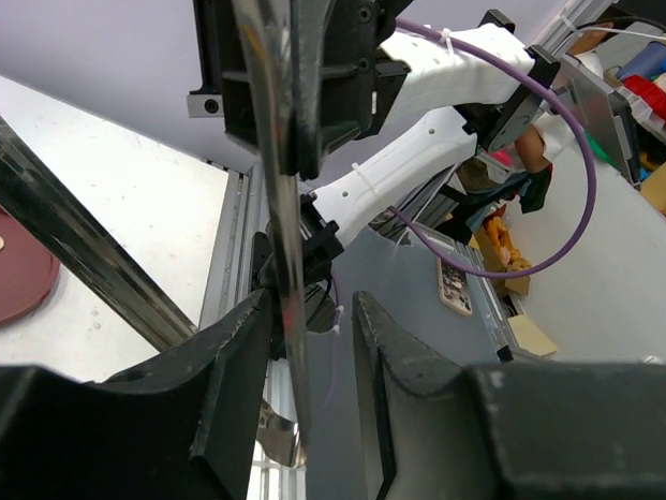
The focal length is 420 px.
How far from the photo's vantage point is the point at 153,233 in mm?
533

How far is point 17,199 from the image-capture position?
0.351 feet

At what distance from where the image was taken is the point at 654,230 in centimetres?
208.5

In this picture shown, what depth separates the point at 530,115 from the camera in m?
0.470

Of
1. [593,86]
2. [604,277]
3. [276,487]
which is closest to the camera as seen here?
[276,487]

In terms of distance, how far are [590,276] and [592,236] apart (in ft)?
0.741

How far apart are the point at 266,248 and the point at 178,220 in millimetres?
130

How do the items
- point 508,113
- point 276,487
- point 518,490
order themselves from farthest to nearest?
1. point 508,113
2. point 276,487
3. point 518,490

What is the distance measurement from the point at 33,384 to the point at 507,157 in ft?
5.627

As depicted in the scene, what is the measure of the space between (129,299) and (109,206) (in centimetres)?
44.8

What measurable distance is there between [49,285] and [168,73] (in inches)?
15.30

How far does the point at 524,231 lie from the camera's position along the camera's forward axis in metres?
2.706

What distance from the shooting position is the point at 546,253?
253.6 cm

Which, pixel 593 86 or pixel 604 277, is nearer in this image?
pixel 593 86

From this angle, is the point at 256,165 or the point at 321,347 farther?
the point at 256,165

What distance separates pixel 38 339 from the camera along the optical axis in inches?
14.91

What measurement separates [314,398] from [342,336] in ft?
0.368

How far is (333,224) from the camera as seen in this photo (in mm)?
466

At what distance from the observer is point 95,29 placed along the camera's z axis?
1.920 ft

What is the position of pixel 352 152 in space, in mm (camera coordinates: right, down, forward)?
(35, -178, 775)

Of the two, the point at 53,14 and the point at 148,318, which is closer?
the point at 148,318

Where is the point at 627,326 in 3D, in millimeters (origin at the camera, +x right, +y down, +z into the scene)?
(1438, 374, 2055)

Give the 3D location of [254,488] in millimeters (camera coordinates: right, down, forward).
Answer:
(-18, 55, 95)
